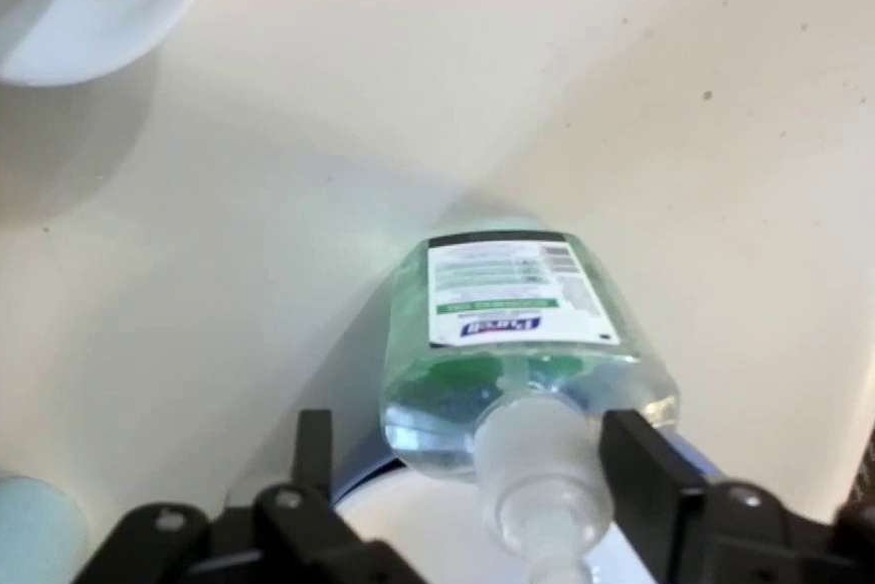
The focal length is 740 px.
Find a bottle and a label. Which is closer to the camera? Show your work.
Bottle: at (517, 349), depth ≈ 17.9 cm
Label: at (513, 294), depth ≈ 20.7 cm
Depths: 17.9 < 20.7
Answer: bottle
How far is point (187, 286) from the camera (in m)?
0.284
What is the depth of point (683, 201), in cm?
25.4
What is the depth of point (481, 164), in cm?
25.4
